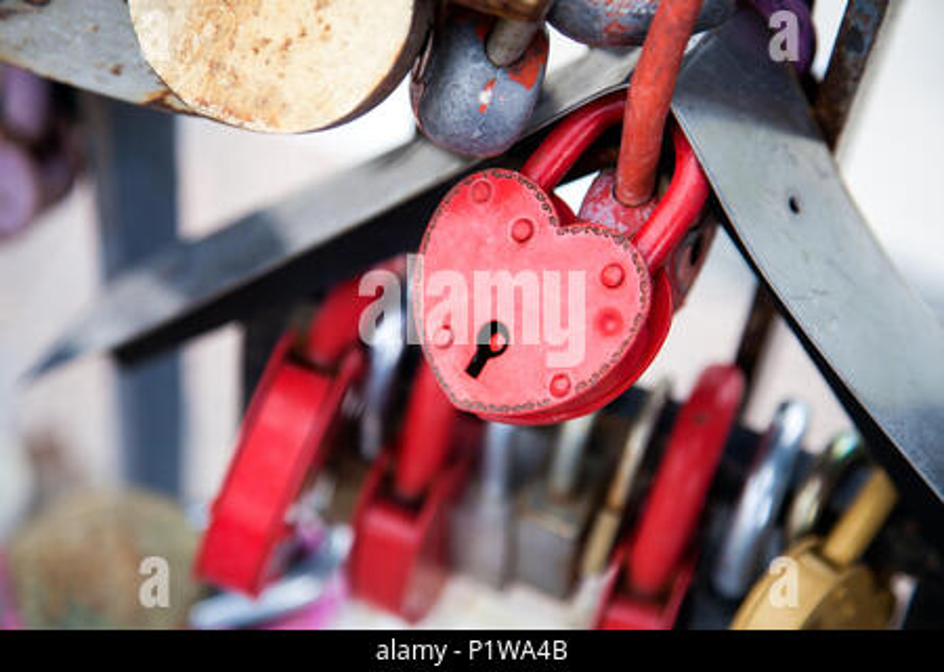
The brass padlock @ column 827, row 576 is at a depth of 13.0 inches.
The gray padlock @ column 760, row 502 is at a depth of 13.8 inches.
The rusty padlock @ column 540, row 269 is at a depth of 10.5 inches.
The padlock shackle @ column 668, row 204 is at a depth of 10.8 inches.
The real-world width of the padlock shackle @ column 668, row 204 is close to 1.4 inches.
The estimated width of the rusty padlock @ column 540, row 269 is 2.1 inches.
